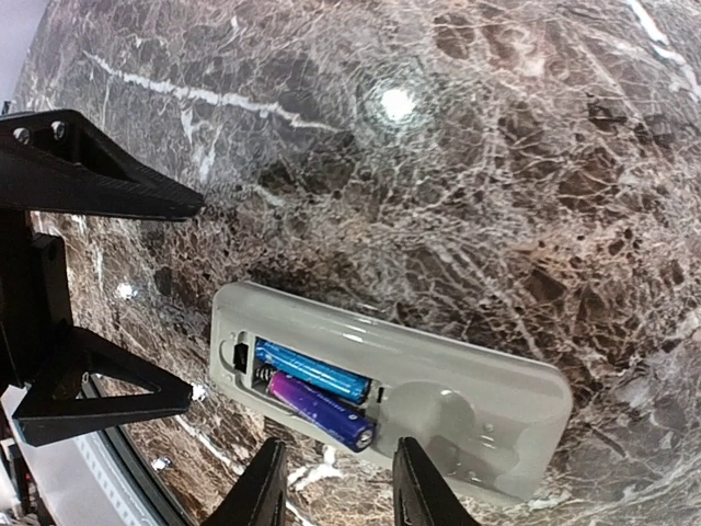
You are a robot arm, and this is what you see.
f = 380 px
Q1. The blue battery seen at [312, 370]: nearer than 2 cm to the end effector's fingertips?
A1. no

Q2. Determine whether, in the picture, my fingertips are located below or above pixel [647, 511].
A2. The fingertips appear above pixel [647, 511] in the picture.

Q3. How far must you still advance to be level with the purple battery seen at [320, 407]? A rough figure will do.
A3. It's 0.02 m.

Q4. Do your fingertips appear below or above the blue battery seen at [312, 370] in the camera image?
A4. In the camera image, the fingertips are below the blue battery seen at [312, 370].

